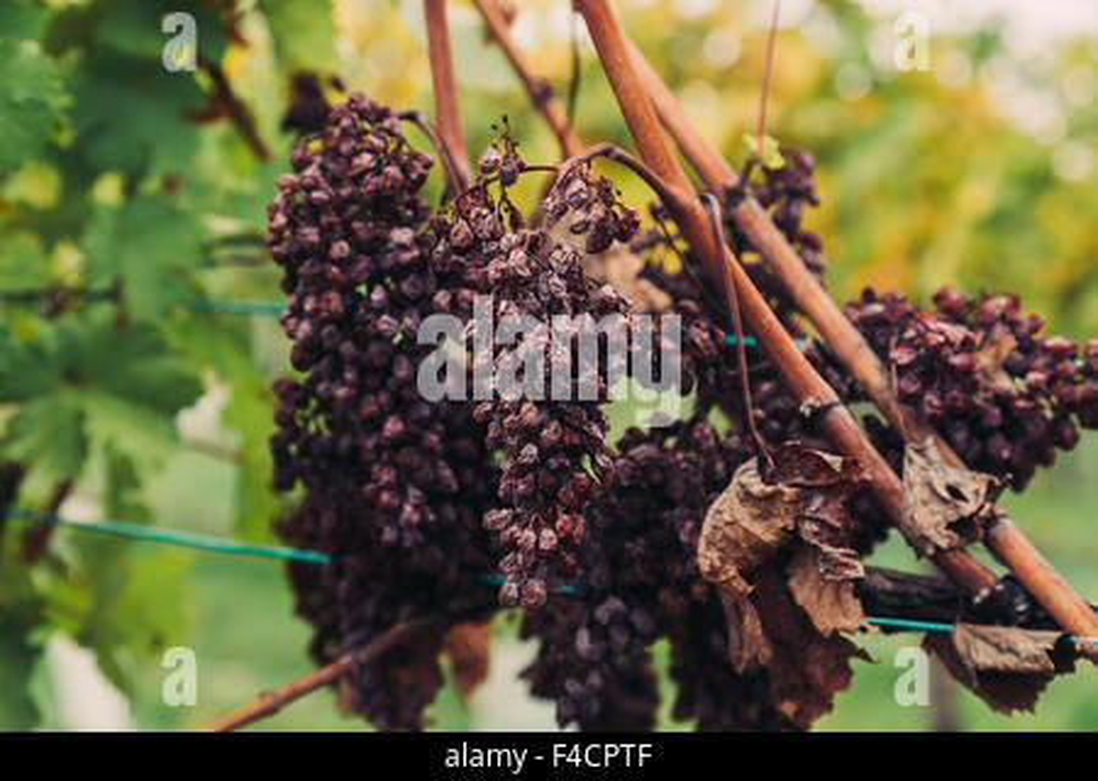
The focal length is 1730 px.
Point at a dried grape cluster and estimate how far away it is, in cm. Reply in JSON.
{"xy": [369, 408], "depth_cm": 50.0}
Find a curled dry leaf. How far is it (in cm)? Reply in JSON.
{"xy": [786, 577], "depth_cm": 49.4}
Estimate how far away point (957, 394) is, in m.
0.495
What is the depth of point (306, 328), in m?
0.500
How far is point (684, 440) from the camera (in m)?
0.511
